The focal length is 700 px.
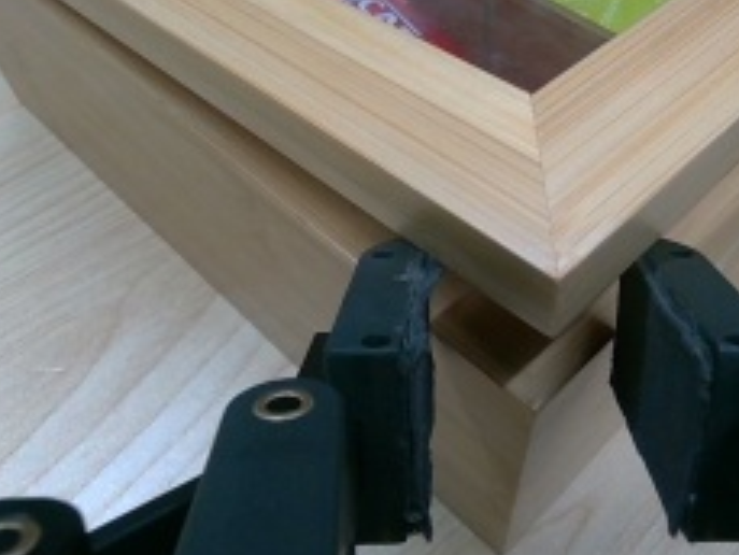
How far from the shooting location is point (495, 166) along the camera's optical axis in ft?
0.286

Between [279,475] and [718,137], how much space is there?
70 millimetres

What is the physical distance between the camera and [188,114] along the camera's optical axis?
13.9 centimetres

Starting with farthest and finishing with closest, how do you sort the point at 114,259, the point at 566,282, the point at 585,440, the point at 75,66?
the point at 114,259, the point at 75,66, the point at 585,440, the point at 566,282

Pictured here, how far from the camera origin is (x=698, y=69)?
0.096 m

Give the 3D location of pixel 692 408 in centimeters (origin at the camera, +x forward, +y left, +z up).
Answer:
(7.3, -3.6, -1.5)

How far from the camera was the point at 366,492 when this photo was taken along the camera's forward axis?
0.266ft

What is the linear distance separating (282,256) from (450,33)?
77mm

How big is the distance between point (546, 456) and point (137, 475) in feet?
0.353

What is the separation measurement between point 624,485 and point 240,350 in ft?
0.348

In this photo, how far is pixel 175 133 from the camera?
14.8 centimetres

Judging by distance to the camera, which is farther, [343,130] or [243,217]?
[243,217]

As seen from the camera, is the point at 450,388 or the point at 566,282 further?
the point at 450,388

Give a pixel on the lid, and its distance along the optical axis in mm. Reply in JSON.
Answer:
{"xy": [327, 82], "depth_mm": 103}

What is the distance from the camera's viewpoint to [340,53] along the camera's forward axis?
106 mm

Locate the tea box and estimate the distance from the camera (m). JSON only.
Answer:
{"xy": [521, 166], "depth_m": 0.086}

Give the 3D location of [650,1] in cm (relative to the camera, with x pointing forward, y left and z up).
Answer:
(16.1, -6.7, 6.6)

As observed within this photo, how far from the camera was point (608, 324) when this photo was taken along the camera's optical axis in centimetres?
9.9

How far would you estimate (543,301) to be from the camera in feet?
0.267
